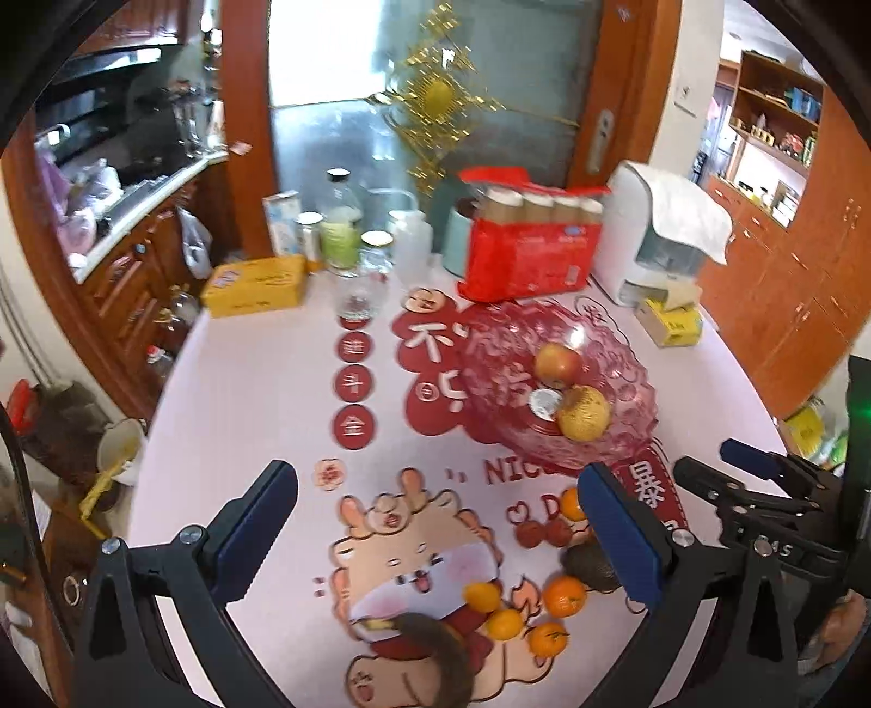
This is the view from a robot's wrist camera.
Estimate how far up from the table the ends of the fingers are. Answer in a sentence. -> To bring its tips level with the table, the hand must descend 23.2 centimeters.
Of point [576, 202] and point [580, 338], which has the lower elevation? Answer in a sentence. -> Of point [576, 202] and point [580, 338], point [580, 338] is lower.
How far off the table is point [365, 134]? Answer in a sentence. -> Point [365, 134] is 24.8 centimeters above the table.
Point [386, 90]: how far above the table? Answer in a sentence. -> Point [386, 90] is 33.8 centimeters above the table.
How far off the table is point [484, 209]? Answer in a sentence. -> Relative to the table, the height of point [484, 209] is 16.8 centimeters.
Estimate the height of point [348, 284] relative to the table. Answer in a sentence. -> Measured up from the table, point [348, 284] is at 4.5 centimeters.
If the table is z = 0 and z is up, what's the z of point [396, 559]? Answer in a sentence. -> Measured up from the table, point [396, 559] is at 0.0 centimeters.
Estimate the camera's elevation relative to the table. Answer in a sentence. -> The camera is 35.3 centimeters above the table.
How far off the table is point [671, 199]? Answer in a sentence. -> Relative to the table, the height of point [671, 199] is 26.3 centimeters.
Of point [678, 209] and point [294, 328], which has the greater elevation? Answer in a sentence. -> The one that's higher is point [678, 209].
